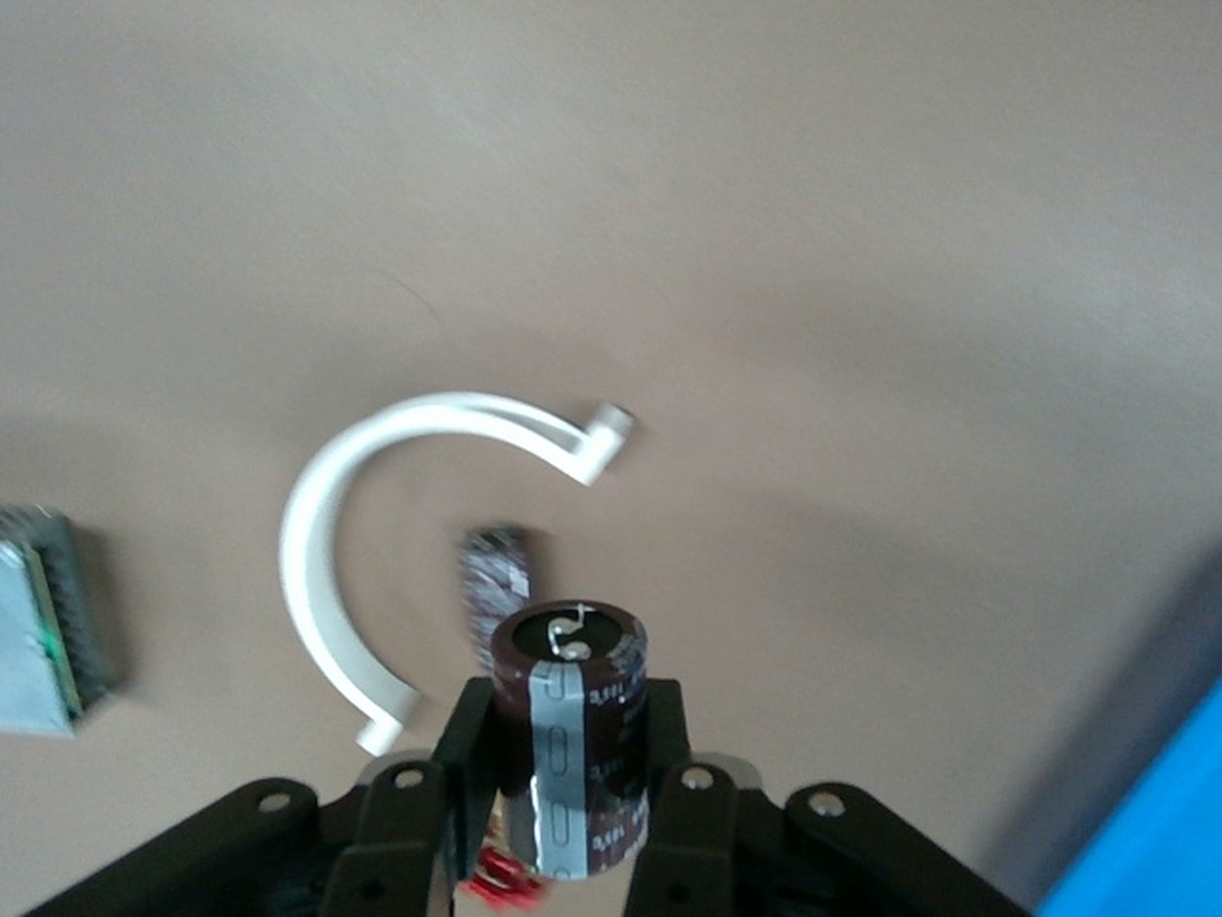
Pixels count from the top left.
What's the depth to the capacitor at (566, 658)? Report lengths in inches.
The depth is 5.4in.
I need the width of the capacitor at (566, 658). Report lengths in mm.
Around 26mm across.
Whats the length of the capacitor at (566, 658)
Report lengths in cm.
close to 5.2cm
